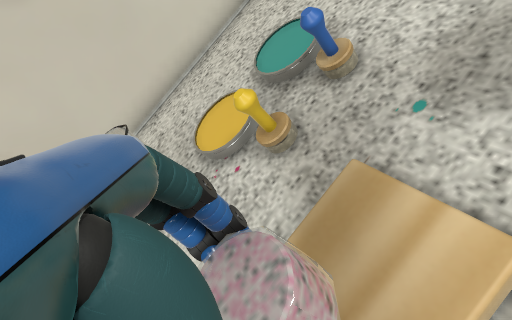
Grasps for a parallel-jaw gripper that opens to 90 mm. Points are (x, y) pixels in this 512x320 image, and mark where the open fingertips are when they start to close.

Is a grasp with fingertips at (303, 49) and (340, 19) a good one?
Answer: Yes

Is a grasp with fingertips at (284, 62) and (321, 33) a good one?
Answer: No

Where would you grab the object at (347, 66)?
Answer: [[302, 50], [343, 21]]

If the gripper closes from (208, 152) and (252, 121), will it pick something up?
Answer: No

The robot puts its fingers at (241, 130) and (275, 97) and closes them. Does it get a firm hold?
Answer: Yes

